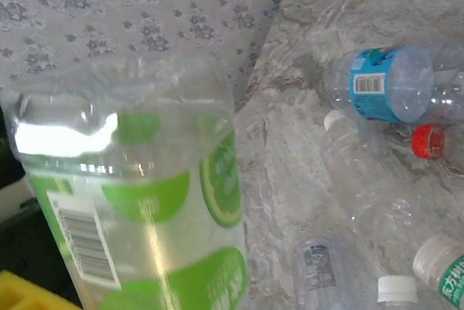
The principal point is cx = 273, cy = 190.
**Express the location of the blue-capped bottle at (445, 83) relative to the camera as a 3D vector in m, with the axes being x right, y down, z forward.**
(0.141, -0.087, 0.313)

